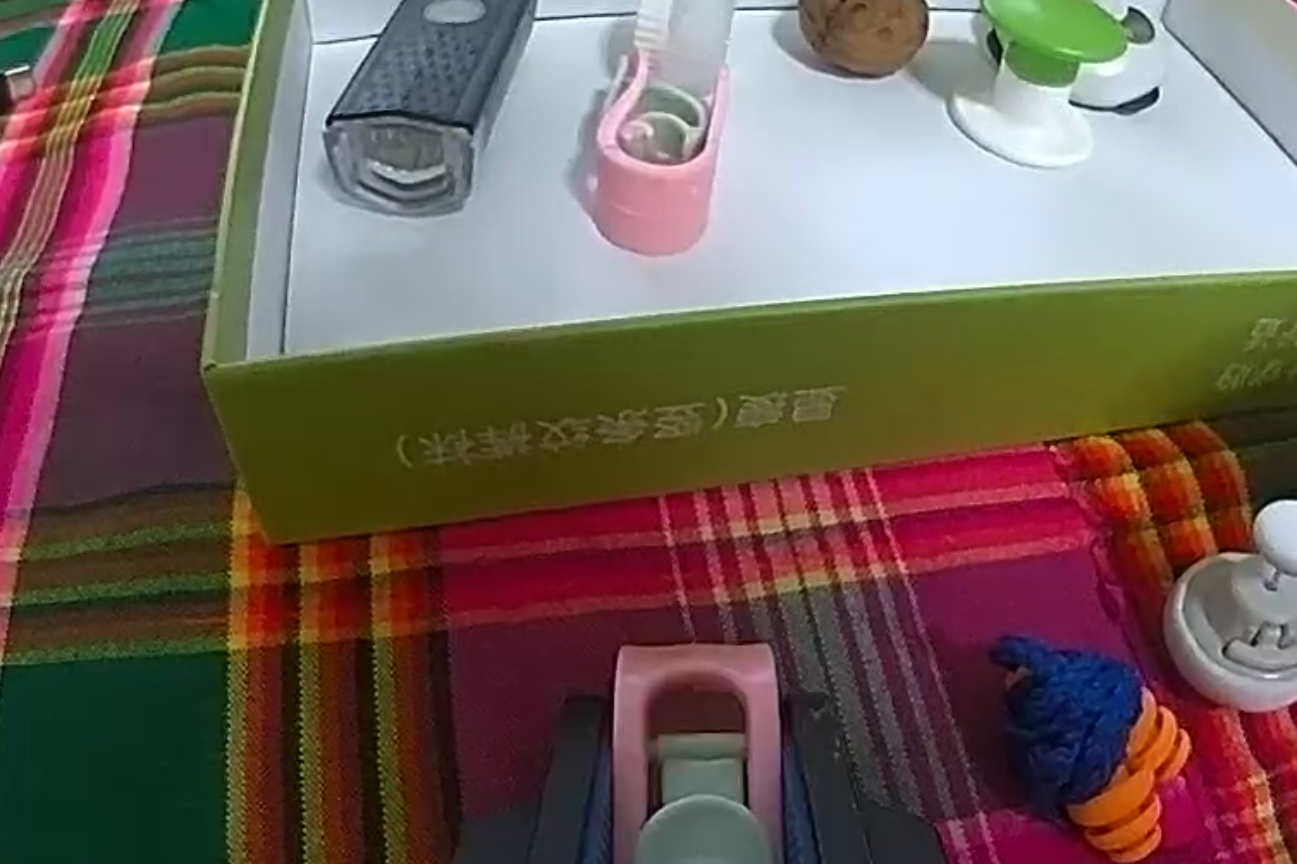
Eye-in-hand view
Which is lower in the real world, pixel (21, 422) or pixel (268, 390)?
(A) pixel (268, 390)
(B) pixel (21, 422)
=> (B) pixel (21, 422)
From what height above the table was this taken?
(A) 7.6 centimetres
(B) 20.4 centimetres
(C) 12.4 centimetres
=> (C) 12.4 centimetres
